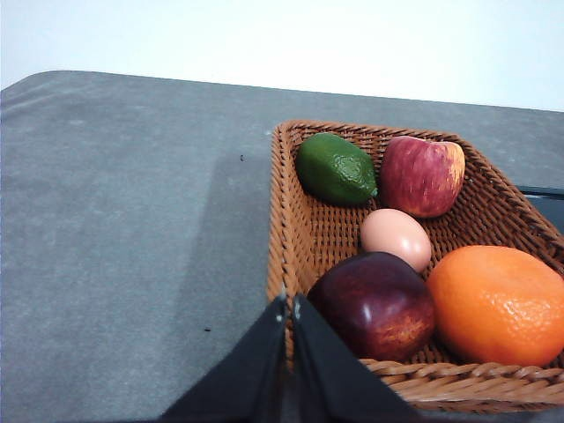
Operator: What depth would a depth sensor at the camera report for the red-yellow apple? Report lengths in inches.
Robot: 13.0 inches.
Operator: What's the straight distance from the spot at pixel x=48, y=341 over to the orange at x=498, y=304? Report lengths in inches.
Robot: 10.0 inches.
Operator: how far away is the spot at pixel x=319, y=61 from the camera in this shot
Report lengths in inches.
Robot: 26.7 inches.
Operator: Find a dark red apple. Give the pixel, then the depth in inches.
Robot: x=374, y=304, 7.8 inches
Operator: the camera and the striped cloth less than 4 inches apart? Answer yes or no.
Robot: Striped cloth not visible.
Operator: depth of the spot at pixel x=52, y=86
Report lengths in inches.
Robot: 23.7 inches.
